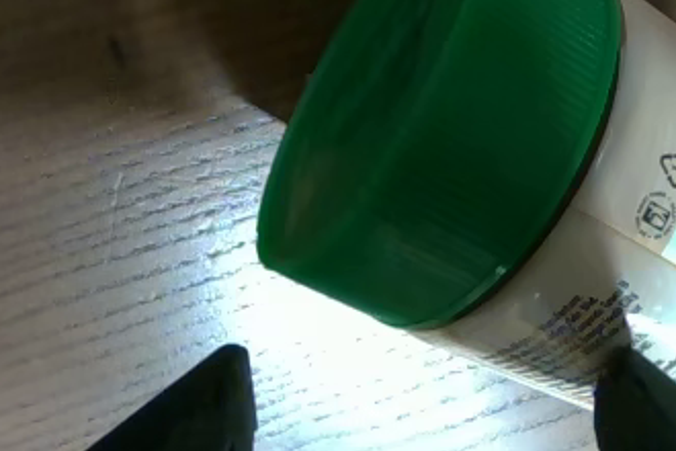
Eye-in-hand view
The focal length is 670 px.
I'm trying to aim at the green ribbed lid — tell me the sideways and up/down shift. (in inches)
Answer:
0.1 inches right / 1.5 inches up.
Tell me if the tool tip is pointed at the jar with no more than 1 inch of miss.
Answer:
No.
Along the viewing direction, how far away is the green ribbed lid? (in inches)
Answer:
3.1 inches.
